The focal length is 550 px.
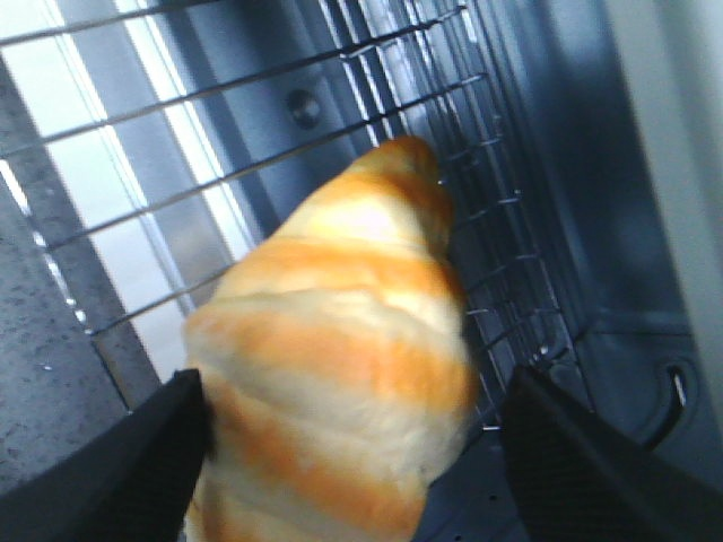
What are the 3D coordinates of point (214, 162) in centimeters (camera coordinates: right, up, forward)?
(-5.0, 3.2, 18.1)

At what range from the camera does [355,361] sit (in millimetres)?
112

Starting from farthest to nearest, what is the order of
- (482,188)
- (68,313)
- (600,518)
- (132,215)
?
(482,188)
(68,313)
(132,215)
(600,518)

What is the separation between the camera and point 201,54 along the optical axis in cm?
18.9

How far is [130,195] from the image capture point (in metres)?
0.17

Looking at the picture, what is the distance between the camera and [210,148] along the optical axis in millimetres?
182

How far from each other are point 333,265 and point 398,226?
0.76 inches

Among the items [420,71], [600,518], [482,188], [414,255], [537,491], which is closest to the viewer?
[600,518]

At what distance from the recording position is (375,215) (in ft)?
0.43

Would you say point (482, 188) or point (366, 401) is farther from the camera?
point (482, 188)

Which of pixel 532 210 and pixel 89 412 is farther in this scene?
pixel 532 210

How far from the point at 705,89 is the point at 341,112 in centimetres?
18.4

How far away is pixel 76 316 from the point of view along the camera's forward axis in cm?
19.5

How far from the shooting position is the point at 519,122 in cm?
28.5

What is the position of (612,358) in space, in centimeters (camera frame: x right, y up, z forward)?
(13.2, -5.3, 29.7)

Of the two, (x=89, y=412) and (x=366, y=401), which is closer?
(x=366, y=401)

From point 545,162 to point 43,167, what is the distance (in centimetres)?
23.1

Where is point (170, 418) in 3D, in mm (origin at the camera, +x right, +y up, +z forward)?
(-32, -26, 92)

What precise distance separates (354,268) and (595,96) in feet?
0.65

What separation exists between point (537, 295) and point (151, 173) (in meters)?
0.21

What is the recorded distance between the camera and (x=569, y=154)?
0.29 m

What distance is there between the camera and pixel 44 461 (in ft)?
0.61

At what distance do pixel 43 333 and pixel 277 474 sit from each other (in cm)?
12.2
